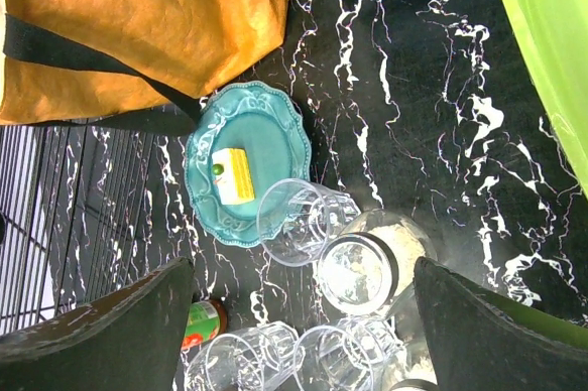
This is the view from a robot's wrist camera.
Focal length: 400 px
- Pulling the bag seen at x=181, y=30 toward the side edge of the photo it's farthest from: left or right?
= right
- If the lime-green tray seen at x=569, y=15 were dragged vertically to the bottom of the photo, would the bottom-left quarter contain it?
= no
